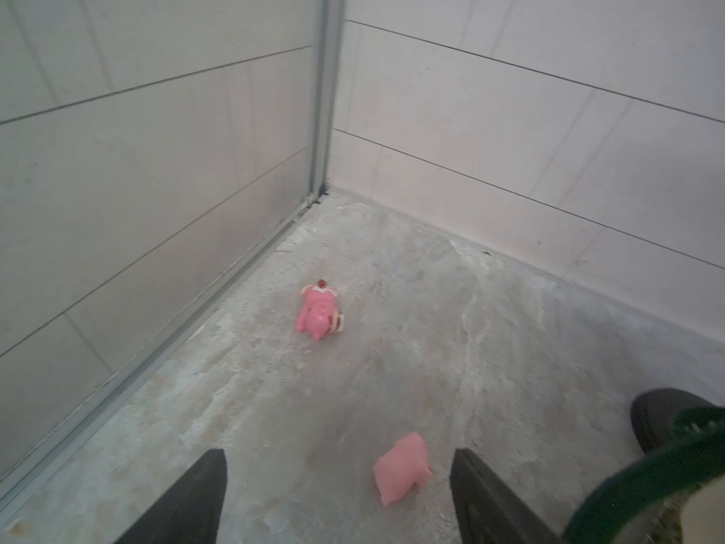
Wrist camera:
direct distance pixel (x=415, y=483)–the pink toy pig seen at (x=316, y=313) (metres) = 0.16
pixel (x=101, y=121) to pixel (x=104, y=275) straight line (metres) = 0.11
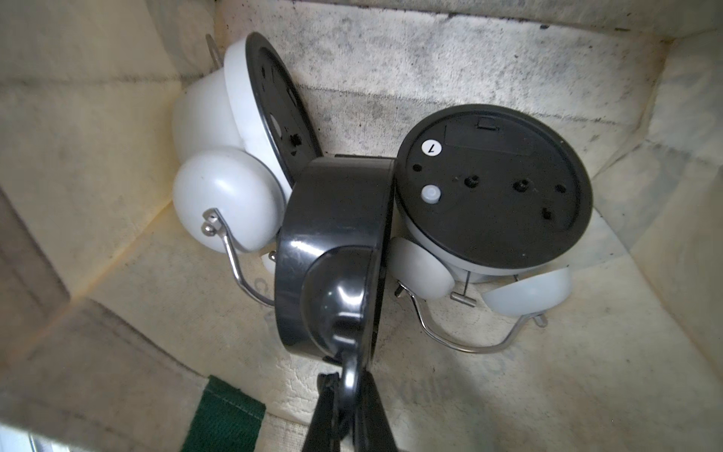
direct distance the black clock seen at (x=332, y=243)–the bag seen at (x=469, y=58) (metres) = 0.16
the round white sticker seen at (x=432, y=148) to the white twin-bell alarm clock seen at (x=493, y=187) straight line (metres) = 0.04
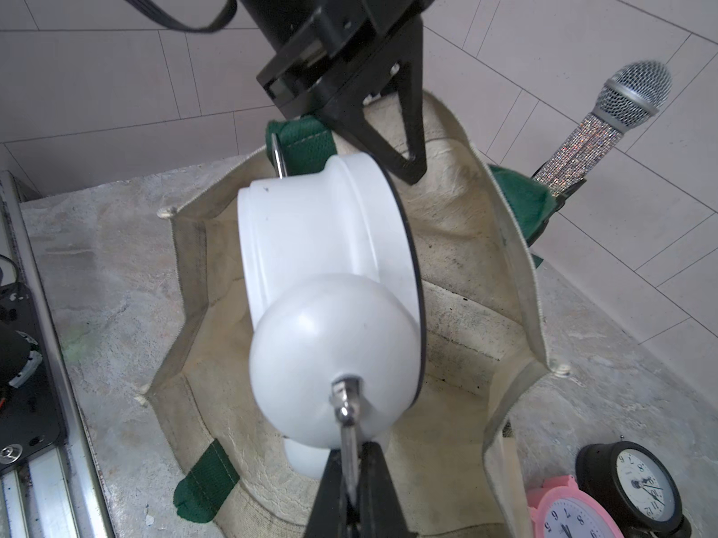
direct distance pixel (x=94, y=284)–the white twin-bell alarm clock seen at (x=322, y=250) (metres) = 0.42
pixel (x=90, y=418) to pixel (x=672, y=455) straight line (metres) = 0.71
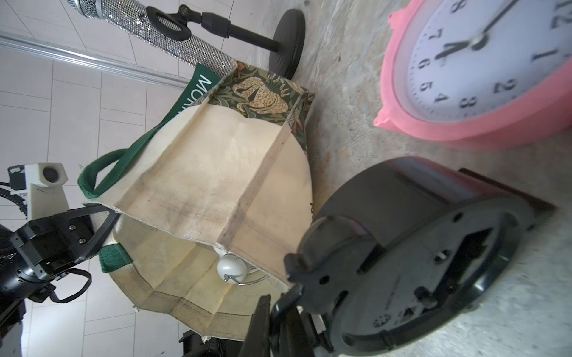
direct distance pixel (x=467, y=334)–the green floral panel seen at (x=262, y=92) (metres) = 0.29
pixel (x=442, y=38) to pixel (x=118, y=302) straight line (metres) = 0.92
